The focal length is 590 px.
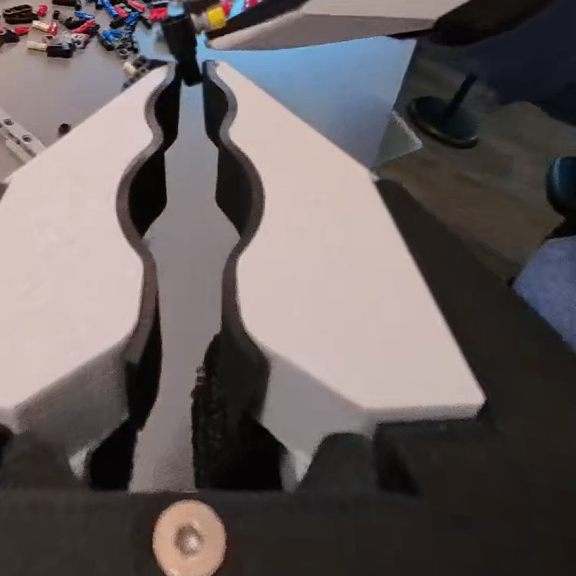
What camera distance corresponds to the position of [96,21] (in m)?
0.396

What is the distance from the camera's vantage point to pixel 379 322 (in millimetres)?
78

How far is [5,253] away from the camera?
0.256 ft

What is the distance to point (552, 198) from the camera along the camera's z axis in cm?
45.8

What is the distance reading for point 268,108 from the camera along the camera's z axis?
10.9 centimetres

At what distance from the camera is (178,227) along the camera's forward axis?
310 mm

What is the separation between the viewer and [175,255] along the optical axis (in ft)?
0.981

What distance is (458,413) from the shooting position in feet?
0.236

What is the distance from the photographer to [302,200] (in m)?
0.092
